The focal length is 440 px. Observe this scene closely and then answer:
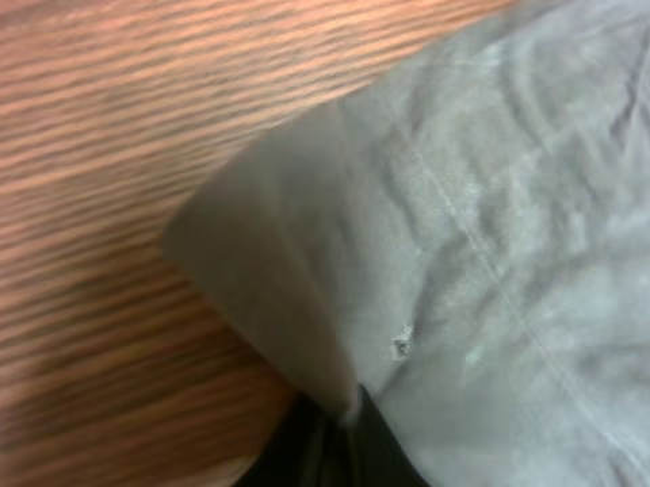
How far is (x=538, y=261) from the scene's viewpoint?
10.5 cm

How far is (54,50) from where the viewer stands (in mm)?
105

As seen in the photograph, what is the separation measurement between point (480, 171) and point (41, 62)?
107mm

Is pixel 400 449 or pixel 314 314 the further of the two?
pixel 314 314

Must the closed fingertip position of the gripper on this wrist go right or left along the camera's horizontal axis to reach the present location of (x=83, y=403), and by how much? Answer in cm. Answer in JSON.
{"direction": "left", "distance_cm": 5.8}

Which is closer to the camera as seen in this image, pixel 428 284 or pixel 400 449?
pixel 400 449

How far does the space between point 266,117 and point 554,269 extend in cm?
8.0

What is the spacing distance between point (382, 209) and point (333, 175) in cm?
1.4

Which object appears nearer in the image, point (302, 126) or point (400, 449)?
point (400, 449)

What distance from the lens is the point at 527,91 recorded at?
10.7 cm

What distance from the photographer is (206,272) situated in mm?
104

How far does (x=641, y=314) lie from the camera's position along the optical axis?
107 millimetres

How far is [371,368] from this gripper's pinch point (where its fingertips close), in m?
0.01

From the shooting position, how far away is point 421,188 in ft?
0.33

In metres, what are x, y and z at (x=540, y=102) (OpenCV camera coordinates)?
(0.054, -0.035, 0.107)

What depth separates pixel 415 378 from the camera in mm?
101

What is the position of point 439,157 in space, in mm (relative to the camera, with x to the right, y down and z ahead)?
(27, -20, 103)

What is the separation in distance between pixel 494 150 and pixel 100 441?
11.5 cm

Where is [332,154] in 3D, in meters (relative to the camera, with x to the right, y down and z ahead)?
(0.002, -0.021, 0.103)

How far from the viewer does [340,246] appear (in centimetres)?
10.1

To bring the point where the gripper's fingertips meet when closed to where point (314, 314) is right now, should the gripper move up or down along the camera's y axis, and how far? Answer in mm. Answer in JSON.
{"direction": "up", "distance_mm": 18}

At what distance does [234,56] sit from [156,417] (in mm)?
89

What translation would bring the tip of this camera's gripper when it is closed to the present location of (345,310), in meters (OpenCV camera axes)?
(0.003, -0.019, 0.006)

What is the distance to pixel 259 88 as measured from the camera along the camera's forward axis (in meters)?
0.11

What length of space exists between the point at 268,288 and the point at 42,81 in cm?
7.2
